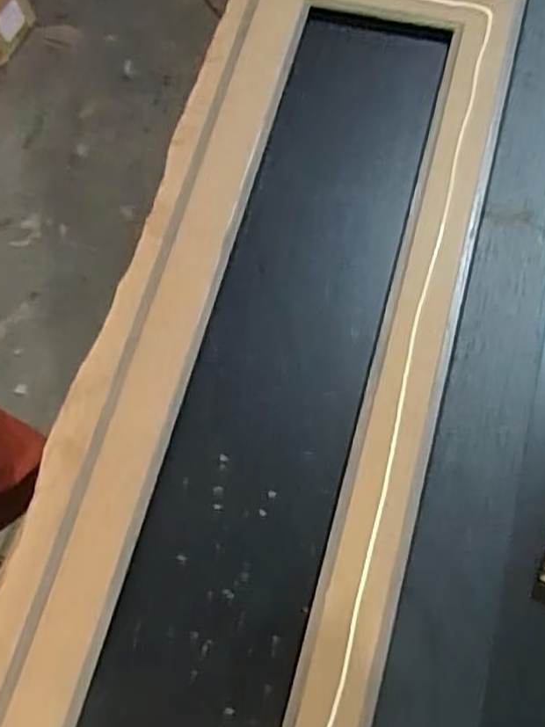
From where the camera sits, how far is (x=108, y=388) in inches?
16.54

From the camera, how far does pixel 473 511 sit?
364 mm

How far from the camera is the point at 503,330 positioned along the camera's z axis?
1.335 feet

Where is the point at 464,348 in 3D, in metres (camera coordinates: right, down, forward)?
(0.115, -0.007, 0.406)

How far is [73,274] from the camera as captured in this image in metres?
1.452

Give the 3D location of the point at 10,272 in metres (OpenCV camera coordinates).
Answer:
(-0.551, -0.183, 1.471)

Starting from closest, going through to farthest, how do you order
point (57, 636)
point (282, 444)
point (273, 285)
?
point (57, 636) → point (282, 444) → point (273, 285)

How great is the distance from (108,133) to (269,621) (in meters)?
1.403

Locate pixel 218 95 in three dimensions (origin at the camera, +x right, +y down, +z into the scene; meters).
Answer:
(-0.037, -0.183, 0.498)

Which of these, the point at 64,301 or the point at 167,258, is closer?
the point at 167,258

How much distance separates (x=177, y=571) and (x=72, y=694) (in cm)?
8.4

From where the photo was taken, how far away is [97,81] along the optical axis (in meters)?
1.587

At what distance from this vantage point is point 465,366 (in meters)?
0.401

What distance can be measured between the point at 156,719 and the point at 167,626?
0.159 feet

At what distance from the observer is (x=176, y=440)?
41.0 cm

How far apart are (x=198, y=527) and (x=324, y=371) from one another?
0.122 meters

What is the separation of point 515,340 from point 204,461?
0.198m

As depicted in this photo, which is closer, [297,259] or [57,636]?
[57,636]

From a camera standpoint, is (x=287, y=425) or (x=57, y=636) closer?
(x=57, y=636)

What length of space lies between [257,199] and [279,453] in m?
0.175

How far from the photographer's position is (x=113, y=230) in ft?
4.842

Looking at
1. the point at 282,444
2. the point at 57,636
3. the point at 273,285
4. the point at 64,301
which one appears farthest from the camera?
the point at 64,301

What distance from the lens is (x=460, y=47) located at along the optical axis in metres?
0.503
